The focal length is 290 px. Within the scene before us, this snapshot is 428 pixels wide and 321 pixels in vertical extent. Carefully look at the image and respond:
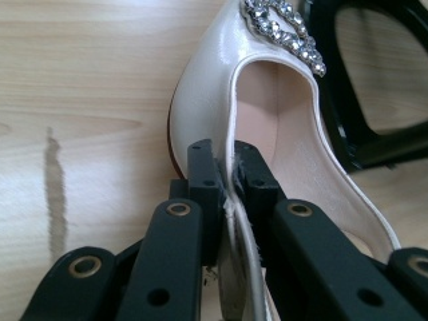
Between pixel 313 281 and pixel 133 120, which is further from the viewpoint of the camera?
pixel 133 120

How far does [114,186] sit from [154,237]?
10.8cm

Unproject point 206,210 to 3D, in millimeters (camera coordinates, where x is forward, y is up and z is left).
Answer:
(82, -14, 2)

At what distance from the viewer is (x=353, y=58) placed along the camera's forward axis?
31.0 centimetres

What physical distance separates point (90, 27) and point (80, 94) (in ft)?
0.17

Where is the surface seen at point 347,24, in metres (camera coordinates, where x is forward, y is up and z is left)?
(0.325, 0.147, -0.143)

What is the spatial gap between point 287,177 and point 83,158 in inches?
4.44

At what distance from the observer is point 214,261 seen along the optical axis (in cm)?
8.9

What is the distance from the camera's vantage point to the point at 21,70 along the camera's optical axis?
156 millimetres

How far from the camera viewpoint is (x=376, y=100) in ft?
1.00

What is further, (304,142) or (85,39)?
(85,39)

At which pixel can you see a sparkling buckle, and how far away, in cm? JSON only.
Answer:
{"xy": [282, 27], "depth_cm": 14.3}

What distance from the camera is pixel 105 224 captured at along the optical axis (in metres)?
0.15

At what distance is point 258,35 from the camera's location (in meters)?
0.13

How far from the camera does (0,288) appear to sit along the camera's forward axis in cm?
12.5

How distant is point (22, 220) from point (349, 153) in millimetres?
235

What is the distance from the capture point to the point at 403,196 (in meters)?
0.28

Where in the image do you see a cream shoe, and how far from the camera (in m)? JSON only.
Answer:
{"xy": [282, 127], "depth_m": 0.167}

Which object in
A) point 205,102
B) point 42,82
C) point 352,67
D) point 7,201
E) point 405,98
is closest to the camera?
point 205,102
